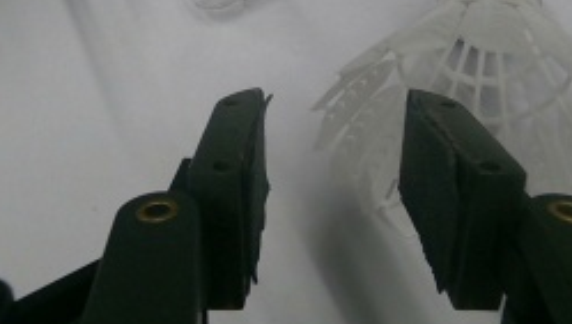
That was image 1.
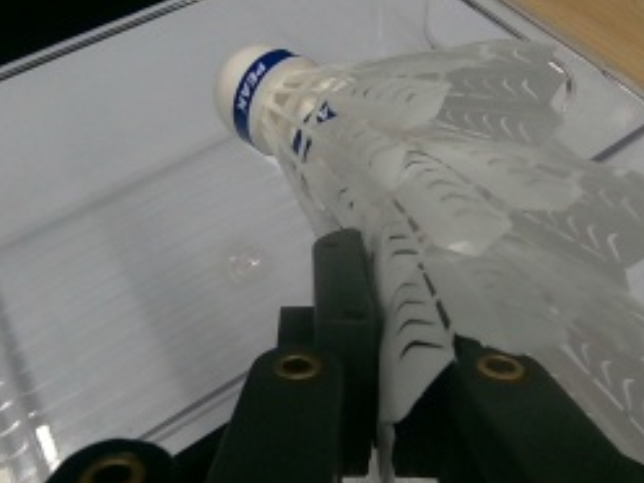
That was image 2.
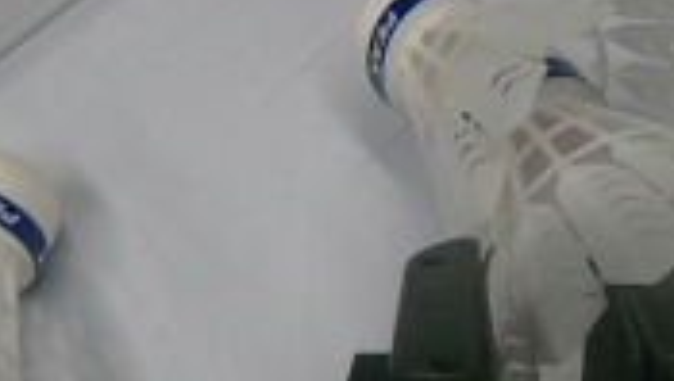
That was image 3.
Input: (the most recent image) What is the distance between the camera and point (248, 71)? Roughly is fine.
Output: roughly 8 inches
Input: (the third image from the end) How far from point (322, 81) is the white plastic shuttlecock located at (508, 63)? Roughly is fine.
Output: roughly 2 inches
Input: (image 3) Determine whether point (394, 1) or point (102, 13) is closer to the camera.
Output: point (394, 1)
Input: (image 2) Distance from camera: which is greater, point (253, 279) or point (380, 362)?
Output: point (253, 279)
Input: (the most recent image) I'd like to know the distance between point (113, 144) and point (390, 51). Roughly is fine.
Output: roughly 3 inches
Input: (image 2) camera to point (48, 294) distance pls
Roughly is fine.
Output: roughly 10 inches
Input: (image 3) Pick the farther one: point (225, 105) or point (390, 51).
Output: point (225, 105)
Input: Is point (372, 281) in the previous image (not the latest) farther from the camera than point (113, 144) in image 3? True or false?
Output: false
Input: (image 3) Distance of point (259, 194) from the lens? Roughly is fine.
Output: roughly 7 inches
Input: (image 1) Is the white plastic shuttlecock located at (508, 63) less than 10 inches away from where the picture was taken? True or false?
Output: true
